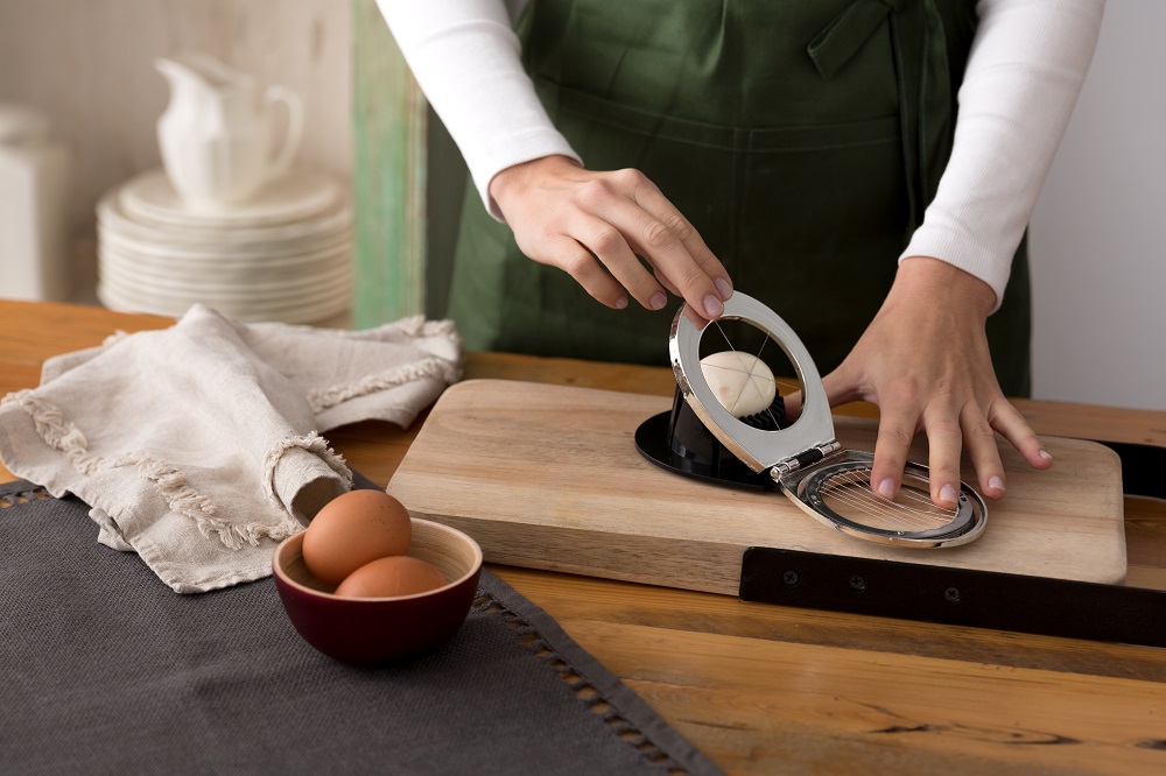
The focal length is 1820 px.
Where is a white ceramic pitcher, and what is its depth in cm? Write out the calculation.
Location: (223, 132)
Opposite edges: (185, 55), (253, 195)
Span in pixels = √((253 − 185)² + (195 − 55)²) = 156 px
Actual span ≈ 18.6 cm
Distance = focal length × actual span / span in pixels = 1820 × 18.6 / 156 = 217.0 cm
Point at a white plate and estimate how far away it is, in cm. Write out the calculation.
Location: (220, 235)
Opposite edges: (99, 226), (349, 231)
Span in pixels = √((349 − 99)² + (231 − 226)²) = 250 px
Actual span ≈ 29.7 cm
Distance = focal length × actual span / span in pixels = 1820 × 29.7 / 250 = 216.2 cm
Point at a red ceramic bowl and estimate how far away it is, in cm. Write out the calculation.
Location: (381, 615)
Opposite edges: (288, 615), (477, 585)
Span in pixels = √((477 − 288)² + (615 − 585)²) = 191 px
Actual span ≈ 9.3 cm
Distance = focal length × actual span / span in pixels = 1820 × 9.3 / 191 = 88.6 cm
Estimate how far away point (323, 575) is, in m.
0.911
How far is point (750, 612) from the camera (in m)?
0.987
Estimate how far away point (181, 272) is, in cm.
213.2
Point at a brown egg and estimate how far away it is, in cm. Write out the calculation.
Location: (392, 578)
Opposite edges: (336, 588), (441, 573)
Span in pixels = √((441 − 336)² + (588 − 573)²) = 106 px
Actual span ≈ 5.2 cm
Distance = focal length × actual span / span in pixels = 1820 × 5.2 / 106 = 89.3 cm
